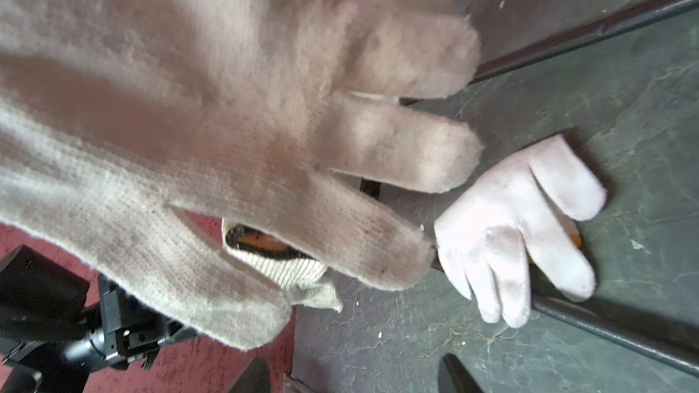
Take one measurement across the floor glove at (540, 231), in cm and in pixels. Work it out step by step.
True size: about 13.2 cm
Edges: (463, 296), (600, 182)
Apparent size = sqrt((600 - 463)^2 + (296 - 182)^2) = 178 px
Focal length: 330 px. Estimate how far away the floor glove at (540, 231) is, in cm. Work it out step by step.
Distance = focal length * true size / apparent size = 330 * 13.2 / 178 = 24.5 cm
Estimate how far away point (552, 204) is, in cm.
24.3
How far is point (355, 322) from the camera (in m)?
0.52
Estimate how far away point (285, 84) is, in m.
0.10
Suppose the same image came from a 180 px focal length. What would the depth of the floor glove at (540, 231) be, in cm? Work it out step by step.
Distance = focal length * true size / apparent size = 180 * 13.2 / 178 = 13.3 cm
